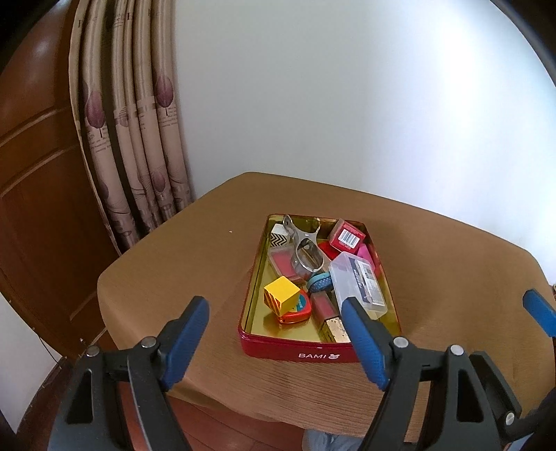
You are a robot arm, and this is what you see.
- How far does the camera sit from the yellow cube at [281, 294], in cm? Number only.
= 24.0
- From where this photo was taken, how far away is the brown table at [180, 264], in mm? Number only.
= 365
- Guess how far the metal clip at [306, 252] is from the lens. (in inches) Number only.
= 12.3
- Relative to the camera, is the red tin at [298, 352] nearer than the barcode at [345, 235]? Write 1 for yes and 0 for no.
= 1
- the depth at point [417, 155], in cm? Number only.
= 47.9
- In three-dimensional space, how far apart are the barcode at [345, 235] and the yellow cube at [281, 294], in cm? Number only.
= 15.8
